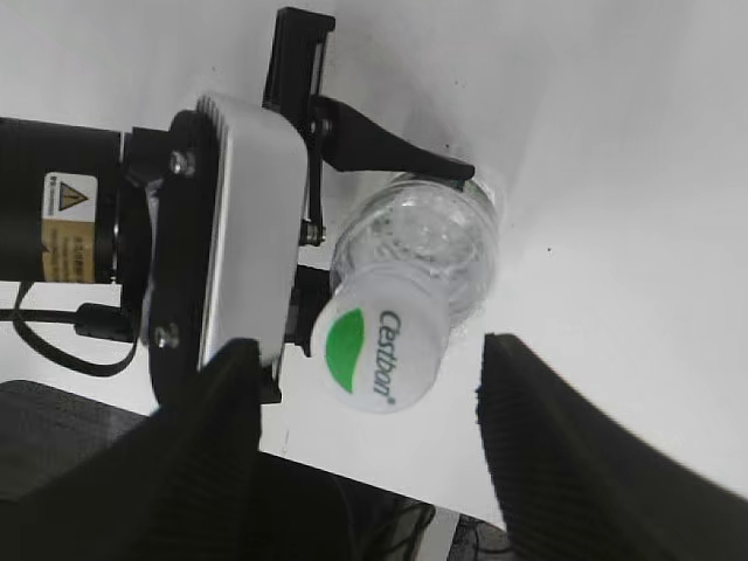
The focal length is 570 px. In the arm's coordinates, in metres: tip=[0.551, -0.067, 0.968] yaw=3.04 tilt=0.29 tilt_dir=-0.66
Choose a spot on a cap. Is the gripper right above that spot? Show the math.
Cap: pixel (376, 351)
Spot straight below the gripper: (384, 352)
Gap right in the picture ≈ -0.001 m
Gap up in the picture ≈ 0.001 m
Picture right, in the arm's axes = (cos(yaw), sin(yaw)) = (cos(3.04), sin(3.04)) = (-0.995, 0.101)
Picture up, in the arm's axes = (-sin(yaw), cos(yaw)) = (-0.101, -0.995)
Move = gap right × picture right + gap up × picture up = -0.001 × (-0.995, 0.101) + 0.001 × (-0.101, -0.995) = (0.001, -0.001) m
Target = tip + move = (0.551, -0.067) + (0.001, -0.001) = (0.552, -0.068) m
Distance to move = √(0.001² + (-0.001)²) = 0.001 m
Lined up (within 0.02 m)? 0.001 < 0.02, so yes
